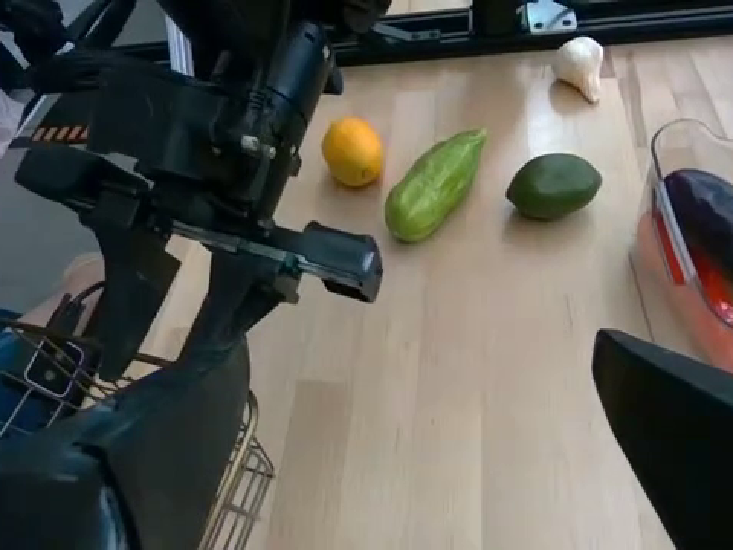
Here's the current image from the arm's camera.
* **the avocado seen at [552, 184] depth:** 40 cm.
* **farther one between the light green cucumber seen at [437, 184] and the spot at pixel [200, 142]:** The light green cucumber seen at [437, 184].
* **the spot at pixel [80, 203] z-depth:** 23 cm.
* **camera proximity the spot at pixel [695, 64] vs the spot at pixel [490, 500]:** The spot at pixel [490, 500].
* **the avocado seen at [552, 184]–the spot at pixel [200, 142] distance:** 30 cm.
* **the spot at pixel [122, 491] observed depth:** 6 cm.
* **the spot at pixel [278, 346] depth value:** 41 cm.
* **the spot at pixel [0, 352] → the spot at pixel [490, 500] length:** 38 cm.
